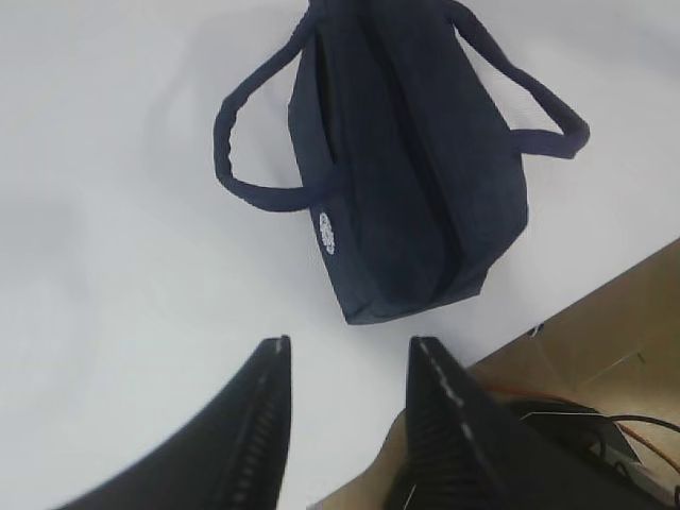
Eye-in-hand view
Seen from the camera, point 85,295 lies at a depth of 0.459m.
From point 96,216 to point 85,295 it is 0.074m.
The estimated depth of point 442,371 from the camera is 0.099m.
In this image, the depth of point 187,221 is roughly 0.482m.
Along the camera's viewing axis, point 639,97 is 0.534m out.
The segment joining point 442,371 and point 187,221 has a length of 0.418m.
